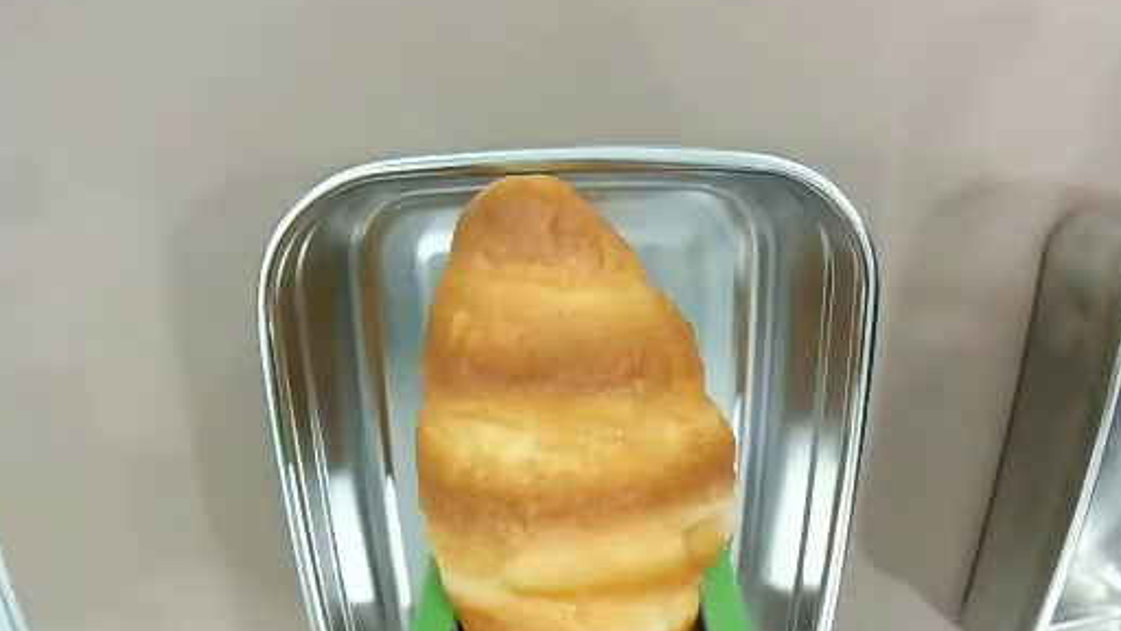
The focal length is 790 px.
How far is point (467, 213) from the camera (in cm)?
12.7
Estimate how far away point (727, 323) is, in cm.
21.4
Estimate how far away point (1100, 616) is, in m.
0.264
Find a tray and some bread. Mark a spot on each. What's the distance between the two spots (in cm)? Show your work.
Tray: pixel (758, 248), depth ≈ 20.6 cm
Bread: pixel (572, 443), depth ≈ 11.5 cm
Difference across the image ≈ 6.5 cm
Depth difference = 20.6 - 11.5 = 9.1 cm
Straight-line distance = √(difference across the image² + depth difference²) = √(6.5² + 9.1²) = 11.2 cm
